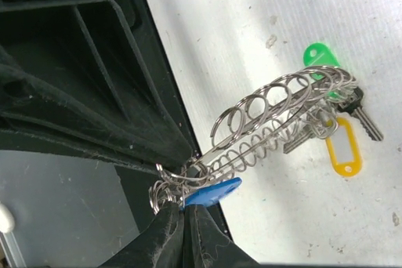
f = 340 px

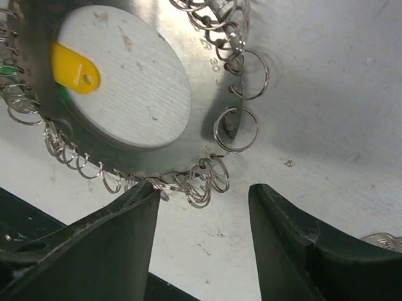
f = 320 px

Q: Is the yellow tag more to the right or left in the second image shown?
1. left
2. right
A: 1. left
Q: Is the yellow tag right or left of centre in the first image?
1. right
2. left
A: 1. right
